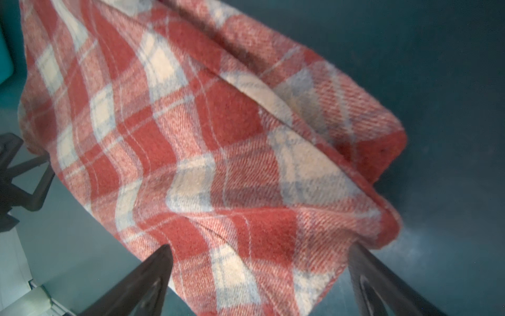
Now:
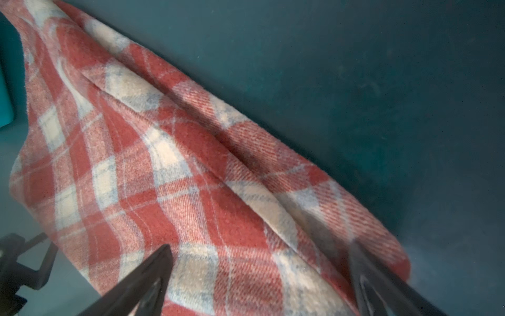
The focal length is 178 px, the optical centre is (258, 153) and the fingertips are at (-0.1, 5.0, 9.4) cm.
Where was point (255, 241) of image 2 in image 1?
[249, 129]
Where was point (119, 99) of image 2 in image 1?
[111, 4]
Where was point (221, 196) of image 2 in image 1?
[216, 91]
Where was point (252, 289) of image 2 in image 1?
[249, 178]
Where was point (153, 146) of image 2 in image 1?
[148, 62]
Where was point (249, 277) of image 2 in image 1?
[246, 170]
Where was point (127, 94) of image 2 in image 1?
out of view
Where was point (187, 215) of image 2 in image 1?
[182, 128]
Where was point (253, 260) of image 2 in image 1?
[249, 153]
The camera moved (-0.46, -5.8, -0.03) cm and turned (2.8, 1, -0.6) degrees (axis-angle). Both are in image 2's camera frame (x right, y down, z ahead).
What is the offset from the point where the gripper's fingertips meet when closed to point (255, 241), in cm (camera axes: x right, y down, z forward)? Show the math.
In image 1: (249, 129)
Lens distortion: small
Without the rotation = (249, 129) rotated by (-2.8, -1, 0.6) degrees = (246, 138)
Parallax in y = 138 − 241 = -103 px
Pixels from centre = 138 − 153 = -15 px
Depth = (focal length × move down − pixels from centre × move ahead) ÷ parallax = (178 × (-5.8) − (-15) × (-0.03)) ÷ (-103) = (-1032.4 − 0.45) ÷ (-103) = -1032.85 ÷ (-103) = 10.0 cm
Right of the camera ≈ -0.2 cm
Down from the camera ≈ 4.7 cm
Offset = (right, down, depth) − fingertips = (-0.2, 4.7, 10.0) − (-0.1, 5.0, 9.4) = (-0.1, -0.3, 0.6) cm
Between the fingers? maybe
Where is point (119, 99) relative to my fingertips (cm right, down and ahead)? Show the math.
In image 1: (111, 4)
Lens distortion: small
Without the rotation = (111, 4) rotated by (-2.8, -1, 0.6) degrees = (113, 15)
Parallax in y = 15 − 99 = -84 px
Pixels from centre = 15 − 153 = -138 px
Depth = (focal length × move down − pixels from centre × move ahead) ÷ parallax = (178 × (-5.8) − (-138) × (-0.03)) ÷ (-84) = (-1032.4 − 4.14) ÷ (-84) = -1036.54 ÷ (-84) = 12.3 cm
Right of the camera ≈ -9.7 cm
Down from the camera ≈ -3.5 cm
Offset = (right, down, depth) − fingertips = (-9.7, -3.5, 12.3) − (-0.1, 5.0, 9.4) = (-9.6, -8.5, 2.9) cm
Between the fingers? no
